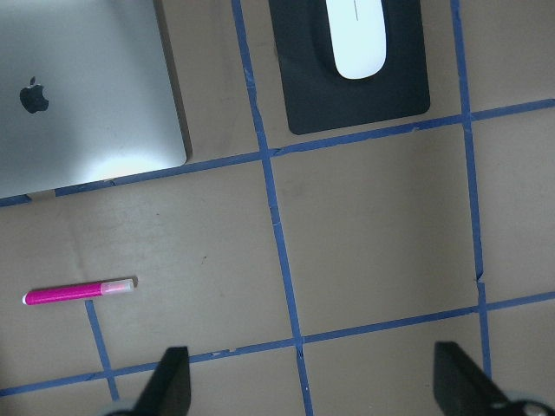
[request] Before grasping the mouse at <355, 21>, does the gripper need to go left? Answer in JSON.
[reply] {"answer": false}
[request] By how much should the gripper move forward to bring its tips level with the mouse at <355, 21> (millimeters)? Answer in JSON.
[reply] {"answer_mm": 306}
